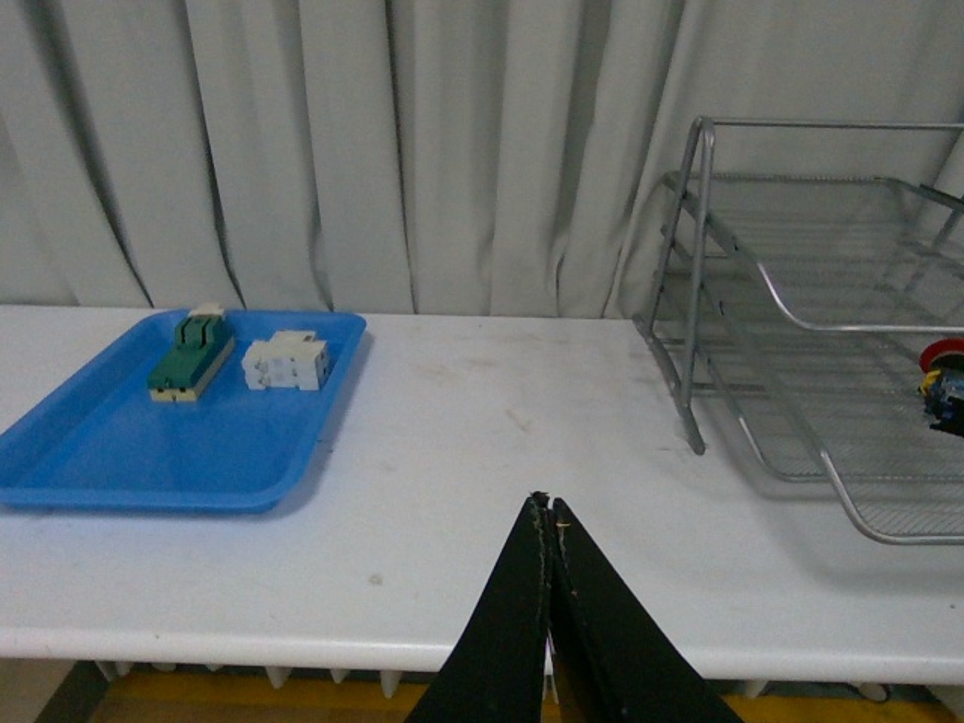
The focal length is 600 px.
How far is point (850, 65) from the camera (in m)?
0.594
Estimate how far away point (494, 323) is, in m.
0.765
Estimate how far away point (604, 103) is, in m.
0.606
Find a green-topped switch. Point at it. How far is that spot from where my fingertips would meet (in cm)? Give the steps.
Where the fingertips would meet: pixel (534, 497), depth: about 10.2 cm
Green-topped switch: pixel (190, 354), depth: about 61.7 cm
Forward = object depth - fingertip depth = 61.7 - 10.2 = 51.5 cm
Right of the fingertips: about -30.9 cm
Down from the fingertips: about -3.7 cm
Straight-line distance = sqrt(forward^2 + right^2 + down^2) = sqrt(51.5^2 + (-30.9)^2 + (-3.7)^2) = 60.2 cm
